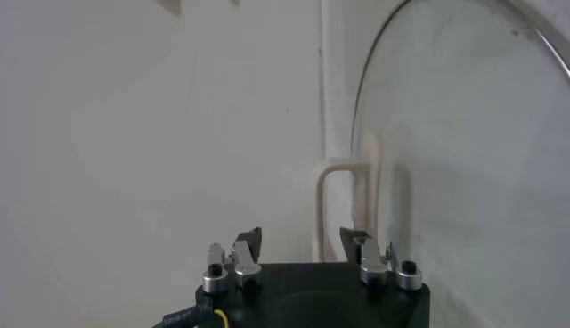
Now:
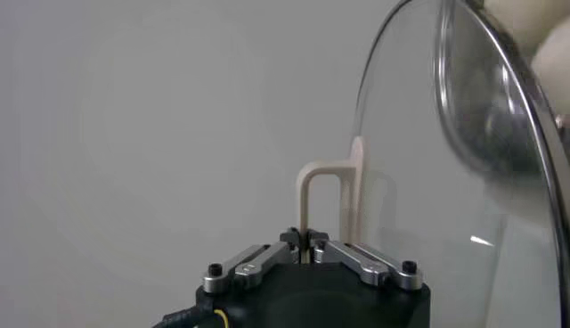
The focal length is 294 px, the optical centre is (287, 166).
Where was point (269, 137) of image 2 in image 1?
[88, 62]
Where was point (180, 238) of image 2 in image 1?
[17, 182]
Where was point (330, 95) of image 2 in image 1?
[140, 12]
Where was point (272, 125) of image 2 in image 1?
[88, 48]
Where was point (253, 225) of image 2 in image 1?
[91, 156]
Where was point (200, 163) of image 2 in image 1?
[22, 97]
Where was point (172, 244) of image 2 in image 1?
[9, 191]
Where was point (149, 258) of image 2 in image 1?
out of view
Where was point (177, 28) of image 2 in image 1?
out of view
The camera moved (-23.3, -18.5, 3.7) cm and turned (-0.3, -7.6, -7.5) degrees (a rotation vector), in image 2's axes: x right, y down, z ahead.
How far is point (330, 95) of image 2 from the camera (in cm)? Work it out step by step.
Match in image 1: (140, 12)
Lens distortion: small
Without the rotation = (140, 12) rotated by (0.3, 7.6, 7.5) degrees = (205, 3)
Parallax in x = 205 - 330 = -125 px
Pixels from centre = 205 - 287 = -82 px
Depth = (focal length · move right - pixels from centre · move ahead) / parallax = (294 · (-23.3) - (-82) · 3.7) / (-125) = (-6850.2 - (-303.4)) / (-125) = -6546.8 / (-125) = 52.4 cm
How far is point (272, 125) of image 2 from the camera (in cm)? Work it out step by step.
Match in image 1: (88, 48)
Lens distortion: small
Without the rotation = (88, 48) rotated by (0.3, 7.6, 7.5) degrees = (155, 34)
Parallax in x = 155 - 272 = -117 px
Pixels from centre = 155 - 287 = -132 px
Depth = (focal length · move right - pixels from centre · move ahead) / parallax = (294 · (-23.3) - (-132) · 3.7) / (-117) = (-6850.2 - (-488.4)) / (-117) = -6361.8 / (-117) = 54.4 cm
